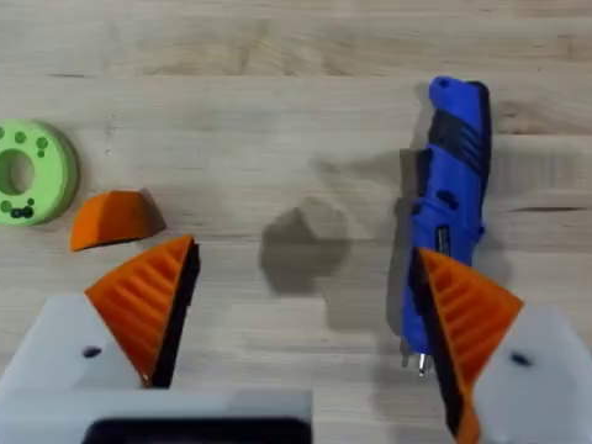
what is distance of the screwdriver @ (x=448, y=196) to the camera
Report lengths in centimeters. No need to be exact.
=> Approx. 32 cm.
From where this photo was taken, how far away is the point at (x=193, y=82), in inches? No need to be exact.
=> Approx. 15 in.
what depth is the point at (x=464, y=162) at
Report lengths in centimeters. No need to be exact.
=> Approx. 32 cm.
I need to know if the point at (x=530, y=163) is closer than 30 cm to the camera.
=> No.
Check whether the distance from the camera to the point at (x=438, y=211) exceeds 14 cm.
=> Yes.
